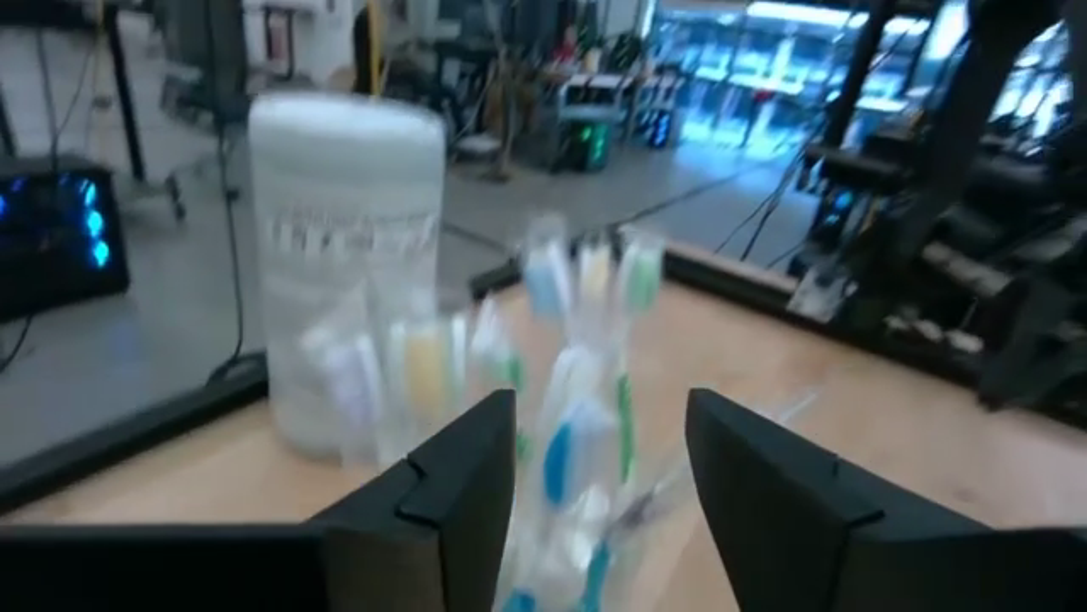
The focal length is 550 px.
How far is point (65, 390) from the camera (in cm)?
155.7
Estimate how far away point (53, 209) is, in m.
1.854
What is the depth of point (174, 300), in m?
2.078
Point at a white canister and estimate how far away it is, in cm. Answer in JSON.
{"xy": [349, 150], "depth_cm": 27.5}
